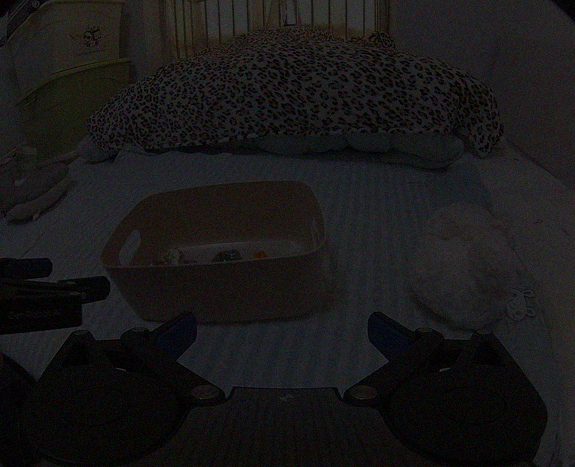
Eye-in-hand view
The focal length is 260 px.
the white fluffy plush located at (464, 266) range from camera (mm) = 307
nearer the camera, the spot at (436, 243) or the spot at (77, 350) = spot at (77, 350)
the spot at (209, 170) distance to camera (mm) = 760
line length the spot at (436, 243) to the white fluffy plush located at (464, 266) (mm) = 60
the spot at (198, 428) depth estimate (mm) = 45
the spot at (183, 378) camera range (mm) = 63
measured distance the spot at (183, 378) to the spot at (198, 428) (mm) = 21
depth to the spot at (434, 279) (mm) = 313
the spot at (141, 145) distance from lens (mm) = 878
